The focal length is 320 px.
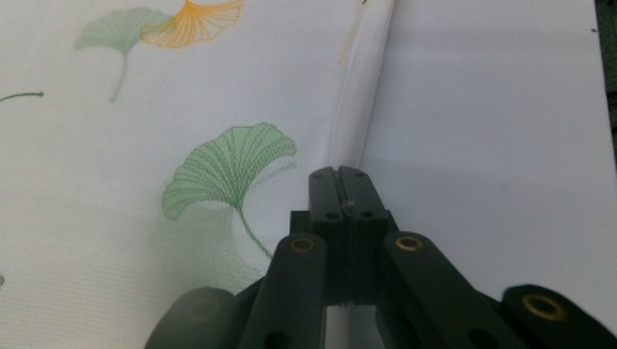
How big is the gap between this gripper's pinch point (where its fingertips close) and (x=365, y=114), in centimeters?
3.1

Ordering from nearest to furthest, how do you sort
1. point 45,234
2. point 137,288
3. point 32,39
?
point 137,288
point 45,234
point 32,39

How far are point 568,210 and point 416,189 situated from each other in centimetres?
5.7

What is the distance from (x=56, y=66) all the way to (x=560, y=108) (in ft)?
0.77

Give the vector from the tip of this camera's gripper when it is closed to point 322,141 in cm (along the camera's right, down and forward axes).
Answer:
(-0.4, -1.8, 0.3)

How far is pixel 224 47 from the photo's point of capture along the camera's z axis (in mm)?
153

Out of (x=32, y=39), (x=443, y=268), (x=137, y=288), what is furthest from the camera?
(x=32, y=39)

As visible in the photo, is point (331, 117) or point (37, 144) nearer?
point (331, 117)

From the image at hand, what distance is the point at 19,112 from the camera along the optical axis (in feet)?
0.52

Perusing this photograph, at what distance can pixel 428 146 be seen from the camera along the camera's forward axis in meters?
0.11

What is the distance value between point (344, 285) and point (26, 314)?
0.13 meters

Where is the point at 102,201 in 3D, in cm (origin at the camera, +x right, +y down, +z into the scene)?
(-8.9, 1.2, 13.5)

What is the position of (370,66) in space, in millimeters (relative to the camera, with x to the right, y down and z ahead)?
(24, -42, 123)

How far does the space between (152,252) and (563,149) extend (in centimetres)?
15.2

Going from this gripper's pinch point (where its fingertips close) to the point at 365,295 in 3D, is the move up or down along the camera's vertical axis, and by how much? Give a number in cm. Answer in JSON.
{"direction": "down", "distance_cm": 2.5}

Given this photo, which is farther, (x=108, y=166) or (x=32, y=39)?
(x=32, y=39)

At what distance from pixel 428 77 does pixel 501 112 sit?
31 millimetres

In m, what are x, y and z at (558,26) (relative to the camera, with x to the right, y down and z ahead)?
(0.103, -0.061, 0.129)

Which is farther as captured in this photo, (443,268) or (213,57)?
(213,57)

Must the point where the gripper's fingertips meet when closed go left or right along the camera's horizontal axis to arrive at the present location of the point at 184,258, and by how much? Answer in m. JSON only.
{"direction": "left", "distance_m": 0.047}

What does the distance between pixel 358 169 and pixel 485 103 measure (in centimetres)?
6.0

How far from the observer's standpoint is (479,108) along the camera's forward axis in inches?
4.82

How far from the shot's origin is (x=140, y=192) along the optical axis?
0.436ft

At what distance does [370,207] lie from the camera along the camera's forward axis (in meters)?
0.08

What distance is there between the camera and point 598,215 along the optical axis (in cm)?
10.3

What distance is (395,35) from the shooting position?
13.1cm

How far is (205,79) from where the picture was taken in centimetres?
14.8
